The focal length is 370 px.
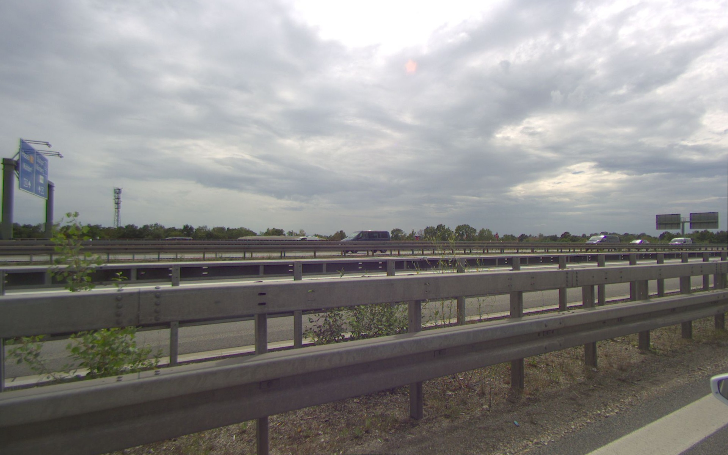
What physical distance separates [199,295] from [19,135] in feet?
115

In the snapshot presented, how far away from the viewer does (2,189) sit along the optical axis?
29.4m

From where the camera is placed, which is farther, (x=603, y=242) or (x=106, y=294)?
(x=603, y=242)

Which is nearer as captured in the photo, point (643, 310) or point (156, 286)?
point (156, 286)

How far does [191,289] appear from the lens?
881cm

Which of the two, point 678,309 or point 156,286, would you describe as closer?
point 156,286

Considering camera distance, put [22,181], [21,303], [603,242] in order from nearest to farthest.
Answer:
[21,303] → [22,181] → [603,242]

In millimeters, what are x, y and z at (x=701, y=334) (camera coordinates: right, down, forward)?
(5081, 1517, 5667)

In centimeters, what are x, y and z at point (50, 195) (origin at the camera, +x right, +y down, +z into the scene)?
(-3593, -379, 4237)

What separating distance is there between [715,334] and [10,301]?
12031 mm

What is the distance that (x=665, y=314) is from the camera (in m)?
4.67

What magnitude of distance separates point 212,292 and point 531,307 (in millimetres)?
6876

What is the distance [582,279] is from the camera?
4201 mm

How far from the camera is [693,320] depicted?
664 centimetres

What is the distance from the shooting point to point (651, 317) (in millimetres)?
4539

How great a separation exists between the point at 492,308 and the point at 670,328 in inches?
111

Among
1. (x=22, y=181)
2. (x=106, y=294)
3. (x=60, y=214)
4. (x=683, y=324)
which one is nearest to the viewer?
(x=60, y=214)

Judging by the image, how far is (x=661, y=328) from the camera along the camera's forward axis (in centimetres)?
591

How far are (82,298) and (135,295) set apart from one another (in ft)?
2.99

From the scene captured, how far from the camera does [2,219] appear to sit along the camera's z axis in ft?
96.5

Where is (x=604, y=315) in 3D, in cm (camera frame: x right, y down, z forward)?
(263, 91, 413)

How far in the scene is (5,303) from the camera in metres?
6.92

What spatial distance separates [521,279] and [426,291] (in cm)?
118
